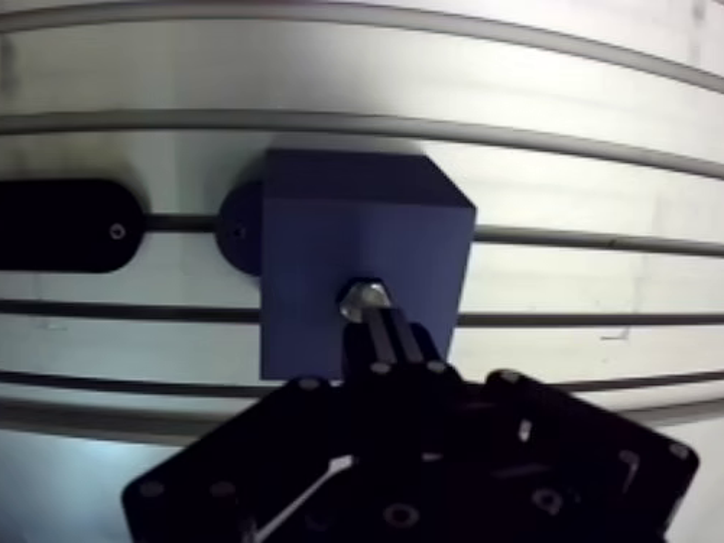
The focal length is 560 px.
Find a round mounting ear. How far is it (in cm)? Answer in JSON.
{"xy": [237, 236], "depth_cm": 25.2}
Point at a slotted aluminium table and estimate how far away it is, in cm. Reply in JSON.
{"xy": [629, 188], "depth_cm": 25.1}
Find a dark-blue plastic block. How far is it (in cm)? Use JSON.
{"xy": [311, 231], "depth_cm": 18.7}
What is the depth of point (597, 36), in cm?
21.6
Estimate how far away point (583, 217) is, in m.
0.26
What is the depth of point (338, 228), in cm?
18.7
